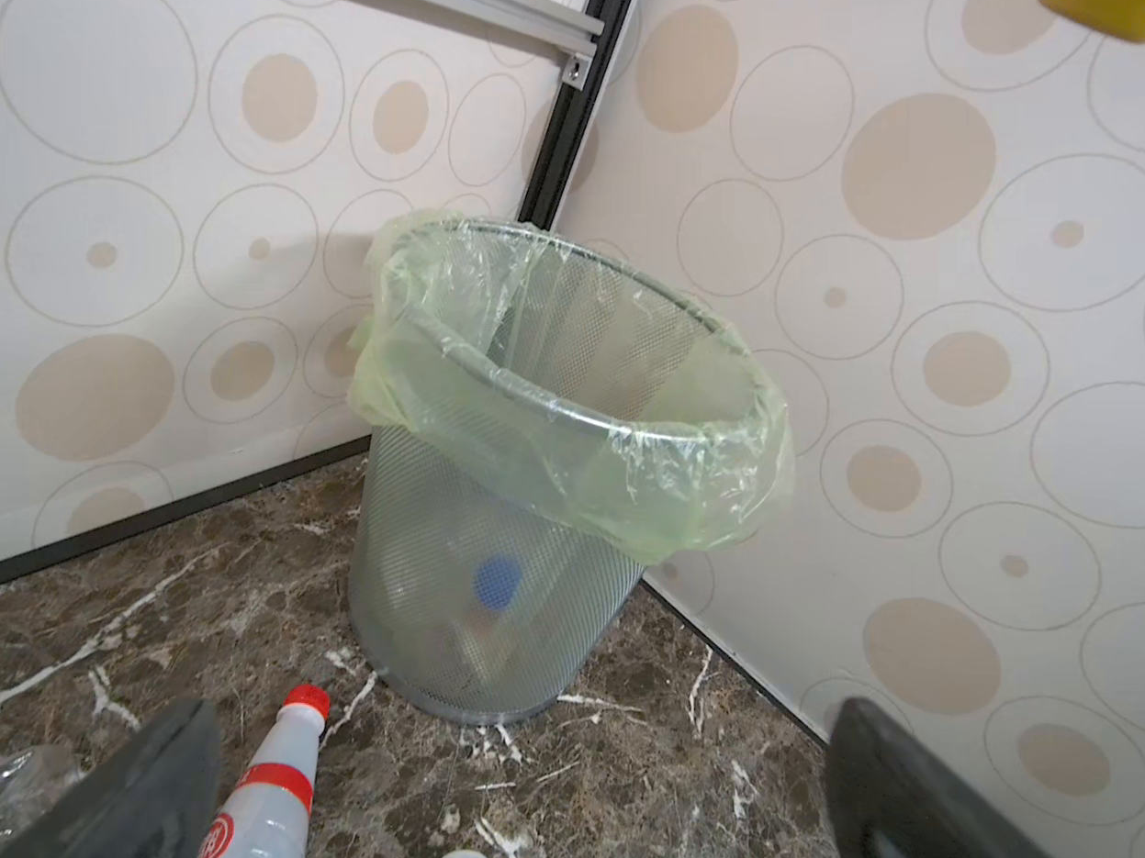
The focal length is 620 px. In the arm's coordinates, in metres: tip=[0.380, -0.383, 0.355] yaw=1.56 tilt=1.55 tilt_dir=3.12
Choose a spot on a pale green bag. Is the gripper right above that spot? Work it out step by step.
Pale green bag: at (564, 414)
Going straight down, the gripper lands: below the image
Offset right in the image ≈ 0.044 m
Offset up in the image ≈ 0.200 m
Image right, in the arm's axes = (cos(yaw), sin(yaw)) = (cos(1.56), sin(1.56)) = (0.011, 1.000)
Image up, in the arm's axes = (-sin(yaw), cos(yaw)) = (-1.000, 0.011)
Move = offset right · image right + offset up · image up = 0.044 · (0.011, 1.000) + 0.200 · (-1.000, 0.011) = (-0.200, 0.046) m
New position = tip + move = (0.380, -0.383) + (-0.200, 0.046) = (0.180, -0.337) m
Length of the move = √((-0.200)² + 0.046²) = 0.205 m
Lined up (within 0.02 m)? 0.205 ≥ 0.02, so no
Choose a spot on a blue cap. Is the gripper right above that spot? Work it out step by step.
Blue cap: at (499, 579)
Going straight down, the gripper lands: below the image
Offset right in the image ≈ 0.053 m
Offset up in the image ≈ 0.228 m
Image right, in the arm's axes = (cos(yaw), sin(yaw)) = (cos(1.56), sin(1.56)) = (0.011, 1.000)
Image up, in the arm's axes = (-sin(yaw), cos(yaw)) = (-1.000, 0.011)
Move = offset right · image right + offset up · image up = 0.053 · (0.011, 1.000) + 0.228 · (-1.000, 0.011) = (-0.227, 0.056) m
New position = tip + move = (0.380, -0.383) + (-0.227, 0.056) = (0.153, -0.327) m
Length of the move = √((-0.227)² + 0.056²) = 0.234 m
Lined up (within 0.02 m)? 0.234 ≥ 0.02, so no
